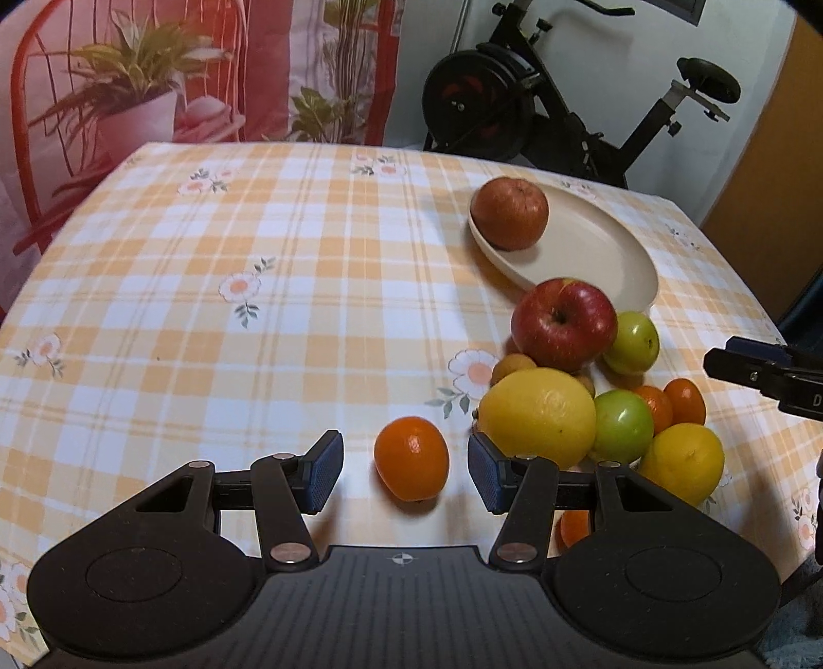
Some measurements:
Given the small glossy mandarin seen at (410, 458) and the checked orange-white tablecloth seen at (257, 319), the farther one from the lens is the checked orange-white tablecloth.
Measured across, the small glossy mandarin seen at (410, 458) comes to 3 centimeters.
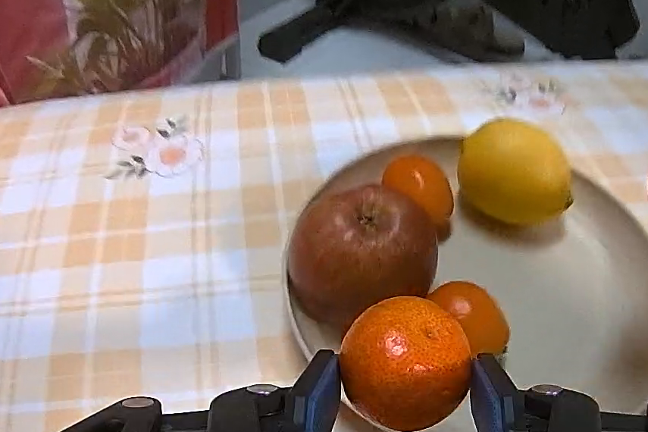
Given the brownish-red apple seen at (364, 258) and the lemon seen at (516, 173), the farther one from the lens is the lemon.
Measured across, the lemon seen at (516, 173) comes to 6 centimeters.
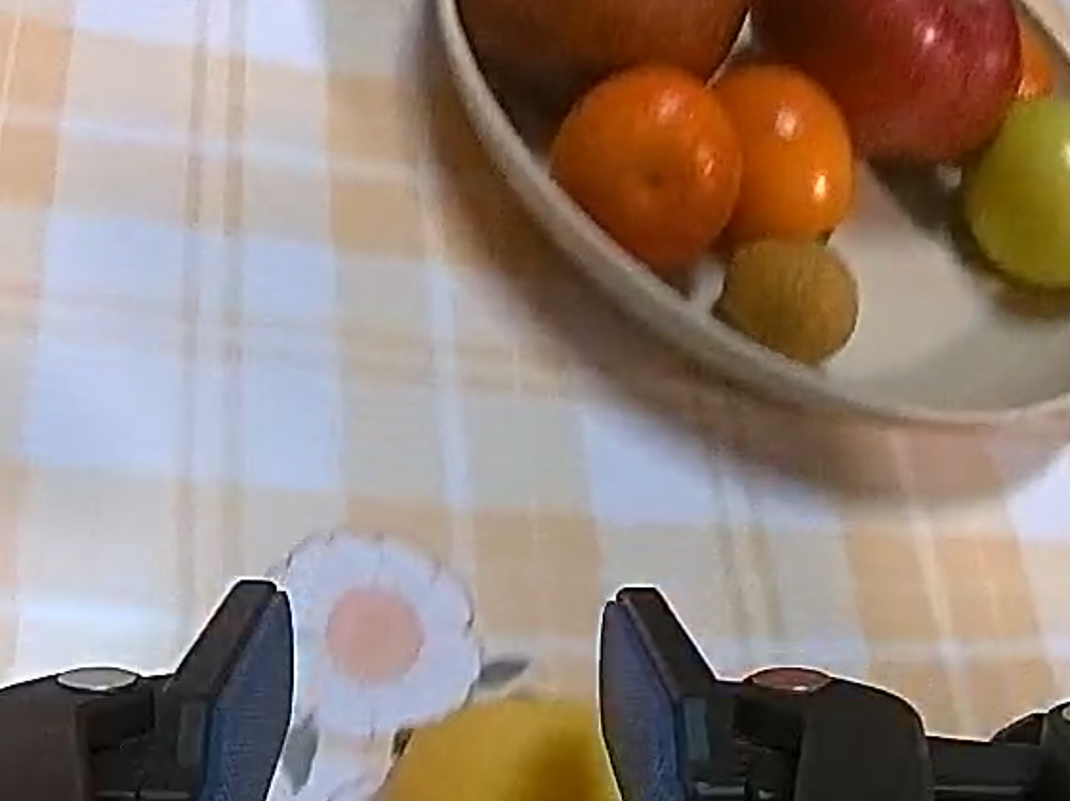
Measured across, the small brown fruit seen at (790, 298) comes to 3 centimeters.
